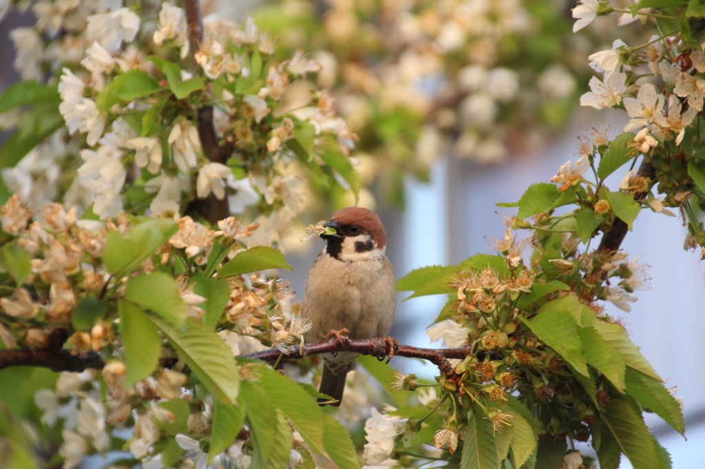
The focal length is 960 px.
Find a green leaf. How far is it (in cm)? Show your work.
Location: (446, 274)
Edges: (397, 289), (502, 258)
Span in the image = √((502 − 397)² + (289 − 258)²) = 109 px
Actual span ≈ 6.0 cm
Depth = focal length × actual span ÷ span in the image = 960 × 6.0 ÷ 109 = 52.8 cm
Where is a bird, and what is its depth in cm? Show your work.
Location: (349, 291)
Edges: (332, 404), (361, 208)
Span in the image = √((361 − 332)² + (404 − 208)²) = 198 px
Actual span ≈ 13.2 cm
Depth = focal length × actual span ÷ span in the image = 960 × 13.2 ÷ 198 = 64.0 cm
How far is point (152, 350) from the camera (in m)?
0.41
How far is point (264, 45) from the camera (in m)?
0.57
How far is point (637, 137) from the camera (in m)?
0.49
